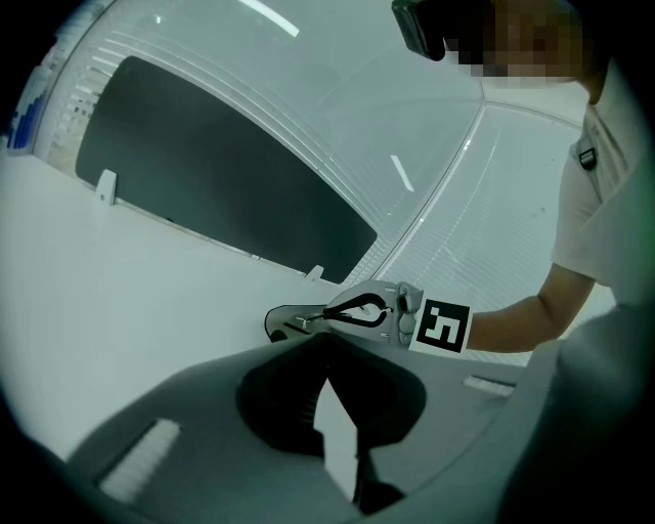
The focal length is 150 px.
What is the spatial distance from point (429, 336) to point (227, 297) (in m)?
0.288

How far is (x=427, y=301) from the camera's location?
16.7 cm

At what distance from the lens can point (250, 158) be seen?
9.37 inches

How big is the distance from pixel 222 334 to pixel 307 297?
239 millimetres

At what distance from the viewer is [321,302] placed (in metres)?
0.418

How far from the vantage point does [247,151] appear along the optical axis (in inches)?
9.03

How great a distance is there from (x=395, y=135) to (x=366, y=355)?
58.8cm

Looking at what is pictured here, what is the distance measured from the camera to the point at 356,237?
490mm

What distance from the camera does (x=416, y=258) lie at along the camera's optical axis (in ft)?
2.140

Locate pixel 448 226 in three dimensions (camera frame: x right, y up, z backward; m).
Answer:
(0.544, 0.150, -0.583)

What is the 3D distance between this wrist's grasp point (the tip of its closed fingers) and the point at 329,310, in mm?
121

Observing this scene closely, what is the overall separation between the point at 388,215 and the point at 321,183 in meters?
0.353

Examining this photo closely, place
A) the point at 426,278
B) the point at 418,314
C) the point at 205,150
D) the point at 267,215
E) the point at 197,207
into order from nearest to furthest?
the point at 418,314 → the point at 205,150 → the point at 197,207 → the point at 267,215 → the point at 426,278

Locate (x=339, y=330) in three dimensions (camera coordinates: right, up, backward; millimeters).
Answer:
(17, -102, -213)

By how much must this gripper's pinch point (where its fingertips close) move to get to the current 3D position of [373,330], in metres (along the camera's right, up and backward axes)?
(0.055, -0.044, -0.089)

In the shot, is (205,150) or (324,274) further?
(324,274)

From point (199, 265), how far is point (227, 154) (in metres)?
0.203

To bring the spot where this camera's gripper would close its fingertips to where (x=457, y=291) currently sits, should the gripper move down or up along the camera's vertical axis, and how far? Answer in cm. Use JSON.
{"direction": "down", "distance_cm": 6.9}

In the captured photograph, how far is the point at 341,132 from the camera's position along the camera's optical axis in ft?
1.049

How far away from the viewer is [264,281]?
12.63 inches

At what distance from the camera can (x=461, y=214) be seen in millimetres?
554

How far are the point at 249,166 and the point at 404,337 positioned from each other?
0.374 m

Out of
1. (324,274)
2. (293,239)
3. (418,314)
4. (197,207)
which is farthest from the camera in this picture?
(324,274)

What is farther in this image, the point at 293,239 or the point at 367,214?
the point at 367,214

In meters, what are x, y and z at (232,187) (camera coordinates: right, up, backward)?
(-0.180, 0.137, -0.252)

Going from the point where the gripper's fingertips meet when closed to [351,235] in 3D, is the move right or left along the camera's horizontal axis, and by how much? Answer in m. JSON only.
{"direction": "right", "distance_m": 0.067}
